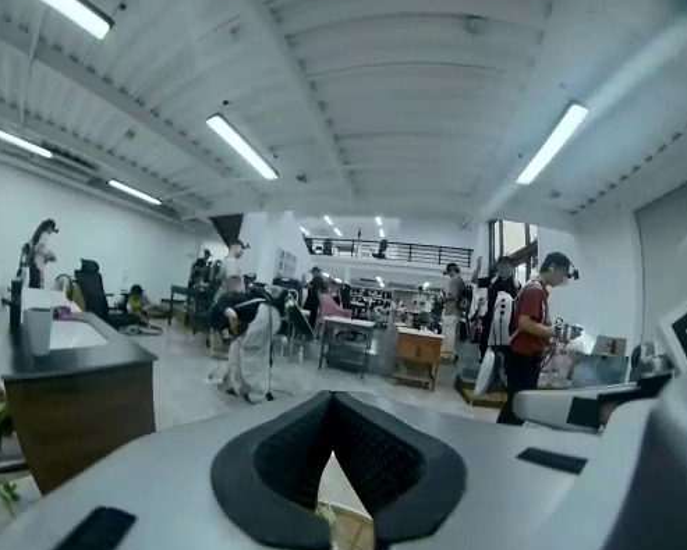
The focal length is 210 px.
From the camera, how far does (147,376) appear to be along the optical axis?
1.574ft

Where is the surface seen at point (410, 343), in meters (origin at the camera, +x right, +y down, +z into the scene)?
(0.908, 0.910, 2.697)

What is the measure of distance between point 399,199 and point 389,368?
272.9cm

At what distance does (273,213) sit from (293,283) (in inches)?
57.86

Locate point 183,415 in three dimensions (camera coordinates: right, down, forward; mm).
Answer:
(-1181, 1035, 1119)

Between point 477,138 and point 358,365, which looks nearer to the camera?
point 477,138

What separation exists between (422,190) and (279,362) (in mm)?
3467

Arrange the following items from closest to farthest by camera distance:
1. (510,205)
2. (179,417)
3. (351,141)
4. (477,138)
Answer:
(179,417) < (477,138) < (351,141) < (510,205)

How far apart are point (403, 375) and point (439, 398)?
62.5 cm

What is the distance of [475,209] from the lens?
121.66 inches

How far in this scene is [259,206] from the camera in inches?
157.25

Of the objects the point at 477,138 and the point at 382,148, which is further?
the point at 382,148

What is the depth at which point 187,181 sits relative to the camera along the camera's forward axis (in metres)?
3.366

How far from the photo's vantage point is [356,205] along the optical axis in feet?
11.761

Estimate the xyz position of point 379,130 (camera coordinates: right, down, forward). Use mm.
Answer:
(413, -1606, 2099)

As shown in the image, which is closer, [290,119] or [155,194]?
[290,119]

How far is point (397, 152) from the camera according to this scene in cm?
243.0

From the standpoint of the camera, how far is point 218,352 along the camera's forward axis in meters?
2.629

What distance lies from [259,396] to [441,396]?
219.3cm

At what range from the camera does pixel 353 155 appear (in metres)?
2.592

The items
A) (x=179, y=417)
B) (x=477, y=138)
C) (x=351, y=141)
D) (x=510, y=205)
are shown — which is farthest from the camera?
(x=510, y=205)

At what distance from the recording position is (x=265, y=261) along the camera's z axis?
384.3cm

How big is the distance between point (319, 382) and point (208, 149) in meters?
3.605
